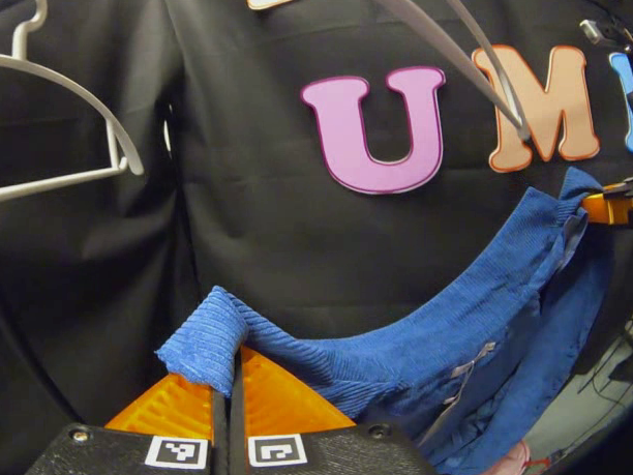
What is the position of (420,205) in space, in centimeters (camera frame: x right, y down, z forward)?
(21.7, -6.7, 65.8)

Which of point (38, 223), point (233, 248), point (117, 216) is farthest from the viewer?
point (233, 248)

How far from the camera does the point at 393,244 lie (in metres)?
0.700

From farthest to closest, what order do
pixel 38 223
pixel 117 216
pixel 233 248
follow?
pixel 233 248 → pixel 117 216 → pixel 38 223

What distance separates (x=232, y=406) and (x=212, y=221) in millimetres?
744

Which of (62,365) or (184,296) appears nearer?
(62,365)

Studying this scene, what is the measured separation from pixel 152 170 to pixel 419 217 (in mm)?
587

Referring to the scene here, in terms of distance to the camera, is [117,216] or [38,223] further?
[117,216]

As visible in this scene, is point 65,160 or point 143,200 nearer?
point 65,160

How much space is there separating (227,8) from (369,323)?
92.7 centimetres

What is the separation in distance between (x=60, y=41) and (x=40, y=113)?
0.591 ft

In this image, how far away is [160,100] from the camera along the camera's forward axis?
2.024 feet

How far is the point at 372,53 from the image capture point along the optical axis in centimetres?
57.3

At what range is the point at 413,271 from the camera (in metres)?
0.710

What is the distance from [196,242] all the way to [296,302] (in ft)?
1.035

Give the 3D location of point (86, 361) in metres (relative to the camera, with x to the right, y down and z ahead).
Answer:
(-0.406, 0.290, 0.476)

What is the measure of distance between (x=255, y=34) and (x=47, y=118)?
1.643ft

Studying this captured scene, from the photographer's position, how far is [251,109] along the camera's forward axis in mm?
675

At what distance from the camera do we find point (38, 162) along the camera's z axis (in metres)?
0.369

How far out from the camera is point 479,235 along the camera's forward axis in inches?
25.52

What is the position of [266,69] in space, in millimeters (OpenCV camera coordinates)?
(-92, -415, 635)

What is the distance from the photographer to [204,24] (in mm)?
617

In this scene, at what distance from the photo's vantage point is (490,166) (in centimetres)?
59.0
